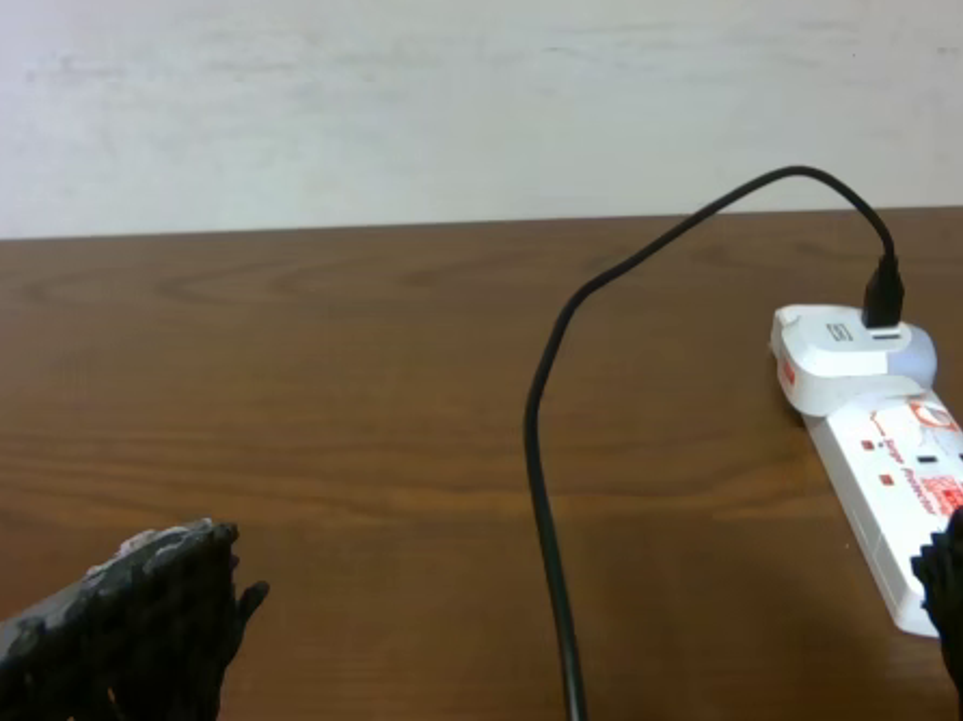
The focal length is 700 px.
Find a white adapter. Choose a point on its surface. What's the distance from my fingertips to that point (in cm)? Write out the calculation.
Where the fingertips would meet: at (566, 586), depth ≈ 9.5 cm
White adapter: at (907, 469), depth ≈ 29.7 cm
Ahead = object depth - fingertip depth = 29.7 - 9.5 = 20.2 cm
Right of the fingertips ≈ 14.5 cm
Down from the fingertips ≈ 2.5 cm
Straight-line distance = sqrt(ahead^2 + right^2 + down^2) = sqrt(20.2^2 + 14.5^2 + 2.5^2) = 25.0 cm
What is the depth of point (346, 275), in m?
0.549
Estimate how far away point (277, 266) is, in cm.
56.9
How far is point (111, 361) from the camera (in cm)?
46.1
